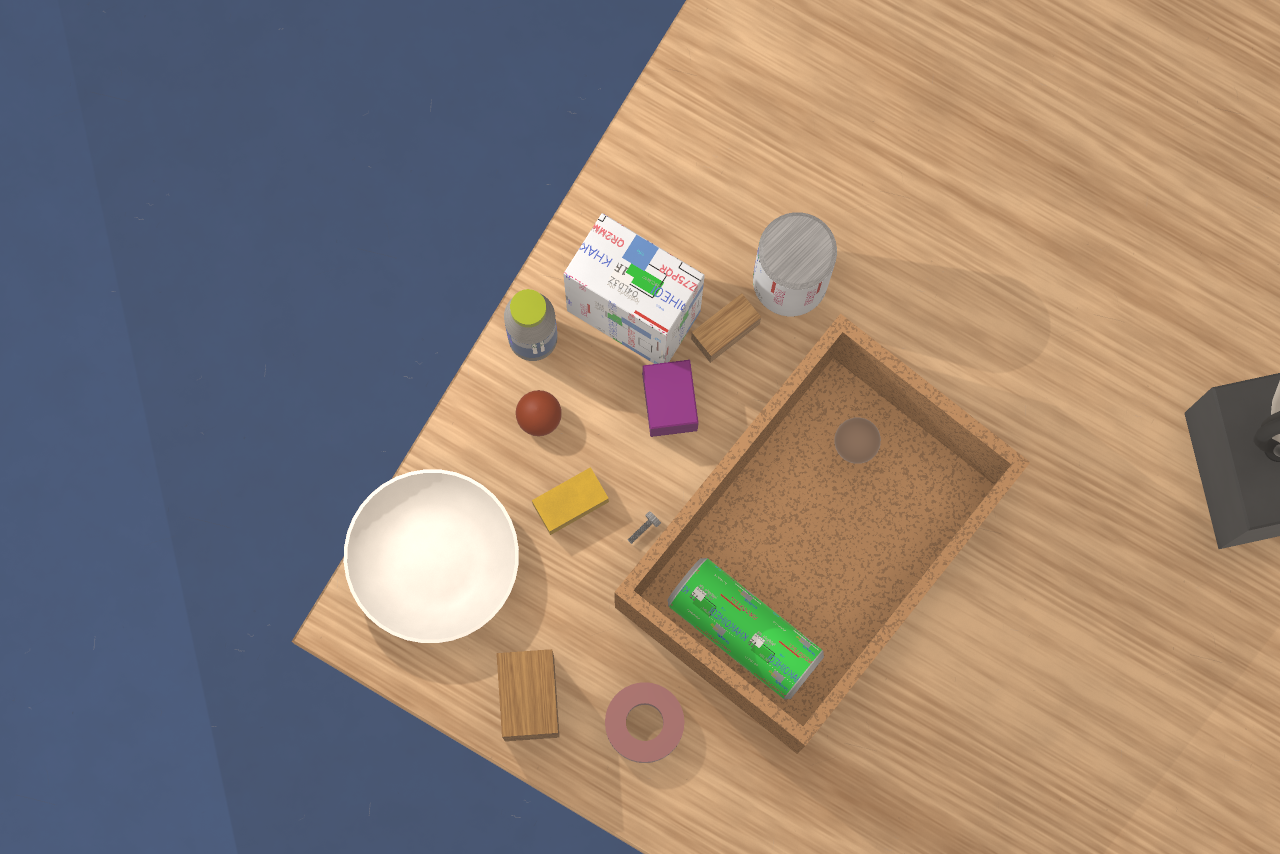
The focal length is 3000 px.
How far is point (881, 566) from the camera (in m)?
2.585
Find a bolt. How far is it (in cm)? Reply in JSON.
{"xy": [645, 526], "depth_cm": 258.3}
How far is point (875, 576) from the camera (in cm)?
258.4
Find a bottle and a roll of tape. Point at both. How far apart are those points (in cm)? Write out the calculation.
Bottle: pixel (531, 325), depth ≈ 249.6 cm
Roll of tape: pixel (652, 699), depth ≈ 255.0 cm
Offset in the image plane ≈ 33.2 cm
Depth offset = 255.0 - 249.6 = 5.4 cm
Straight-line distance = √(offset in the image plane² + depth offset²) = √(33.2² + 5.4²) = 33.6 cm
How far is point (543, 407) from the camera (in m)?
2.570
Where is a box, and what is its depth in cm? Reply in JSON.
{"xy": [633, 290], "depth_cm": 247.0}
